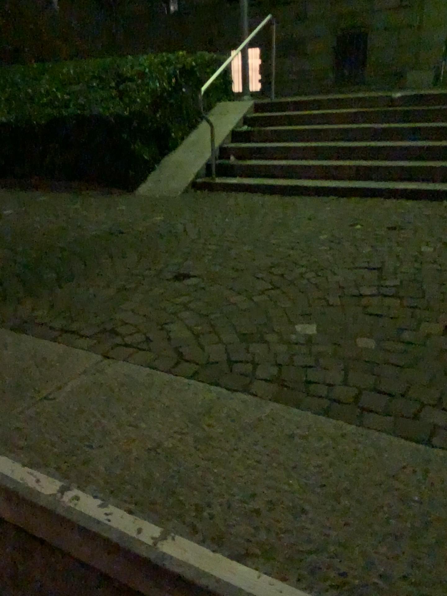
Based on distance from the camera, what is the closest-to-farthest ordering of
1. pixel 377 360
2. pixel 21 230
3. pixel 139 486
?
pixel 139 486 < pixel 377 360 < pixel 21 230

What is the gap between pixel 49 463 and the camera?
4.52 ft

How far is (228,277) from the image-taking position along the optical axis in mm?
2742

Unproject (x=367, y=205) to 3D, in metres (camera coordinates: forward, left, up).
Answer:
(4.28, -1.26, 0.75)

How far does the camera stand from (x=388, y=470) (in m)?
1.29

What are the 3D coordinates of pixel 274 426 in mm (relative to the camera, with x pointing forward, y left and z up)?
(1484, -157, -406)

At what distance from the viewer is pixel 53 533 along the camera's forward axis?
4.11 feet

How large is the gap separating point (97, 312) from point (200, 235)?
1.38 m

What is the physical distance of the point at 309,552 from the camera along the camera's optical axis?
1065 mm

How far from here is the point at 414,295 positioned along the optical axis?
7.78 feet

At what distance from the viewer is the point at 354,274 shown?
8.77ft

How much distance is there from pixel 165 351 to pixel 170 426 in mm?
495

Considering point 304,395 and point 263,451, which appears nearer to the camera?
point 263,451

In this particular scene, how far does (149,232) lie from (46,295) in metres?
1.26

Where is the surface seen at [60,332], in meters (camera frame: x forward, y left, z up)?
(2.17, 0.71, -0.18)

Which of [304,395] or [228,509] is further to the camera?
[304,395]

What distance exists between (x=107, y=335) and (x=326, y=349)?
0.93m

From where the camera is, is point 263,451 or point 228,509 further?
point 263,451

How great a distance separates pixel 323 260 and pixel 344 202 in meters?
1.72

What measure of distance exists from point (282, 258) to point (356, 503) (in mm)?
1934

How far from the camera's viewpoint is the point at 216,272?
9.27 ft

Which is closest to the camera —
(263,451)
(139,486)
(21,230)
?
(139,486)

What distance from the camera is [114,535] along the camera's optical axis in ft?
3.75
